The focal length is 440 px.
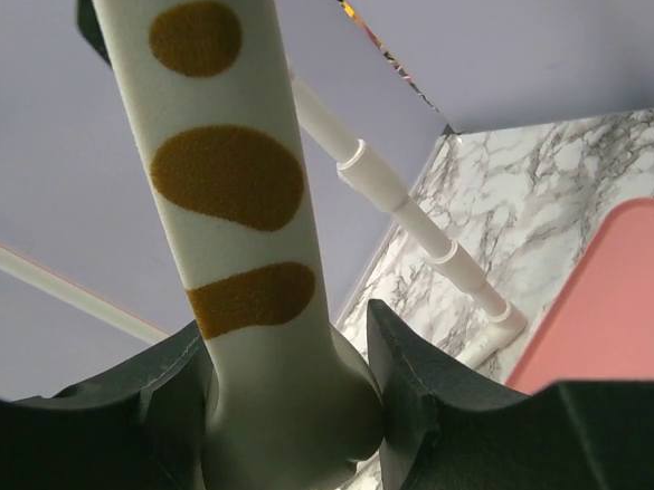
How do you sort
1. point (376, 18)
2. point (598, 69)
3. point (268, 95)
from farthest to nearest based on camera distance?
point (376, 18) > point (598, 69) > point (268, 95)

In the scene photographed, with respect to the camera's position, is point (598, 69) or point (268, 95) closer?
point (268, 95)

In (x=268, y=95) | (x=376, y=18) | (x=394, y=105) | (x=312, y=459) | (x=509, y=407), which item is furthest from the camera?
(x=394, y=105)

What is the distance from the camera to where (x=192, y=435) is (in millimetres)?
91

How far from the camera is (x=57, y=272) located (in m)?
0.572

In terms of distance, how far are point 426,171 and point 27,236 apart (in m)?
0.675

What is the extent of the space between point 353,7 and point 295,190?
80.5 centimetres

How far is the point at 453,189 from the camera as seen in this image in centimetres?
78.1

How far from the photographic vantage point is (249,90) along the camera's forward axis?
0.065 m

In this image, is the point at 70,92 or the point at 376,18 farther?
the point at 376,18

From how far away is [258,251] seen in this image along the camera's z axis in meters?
0.073

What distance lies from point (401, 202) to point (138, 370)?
0.342m

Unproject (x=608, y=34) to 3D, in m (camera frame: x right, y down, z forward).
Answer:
(0.366, -0.274, 0.571)

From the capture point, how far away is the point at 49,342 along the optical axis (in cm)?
57.4

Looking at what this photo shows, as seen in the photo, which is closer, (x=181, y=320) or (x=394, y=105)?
(x=181, y=320)

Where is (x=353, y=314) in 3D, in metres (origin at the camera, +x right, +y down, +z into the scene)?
(0.048, 0.124, 0.783)

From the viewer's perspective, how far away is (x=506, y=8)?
616 millimetres

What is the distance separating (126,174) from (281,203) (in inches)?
23.94

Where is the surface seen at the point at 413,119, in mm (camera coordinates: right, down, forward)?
(171, -249, 877)

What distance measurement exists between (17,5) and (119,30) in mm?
643

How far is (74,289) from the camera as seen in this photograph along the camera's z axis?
0.557 metres

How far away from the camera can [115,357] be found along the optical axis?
0.618m

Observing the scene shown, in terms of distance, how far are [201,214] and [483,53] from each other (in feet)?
2.484
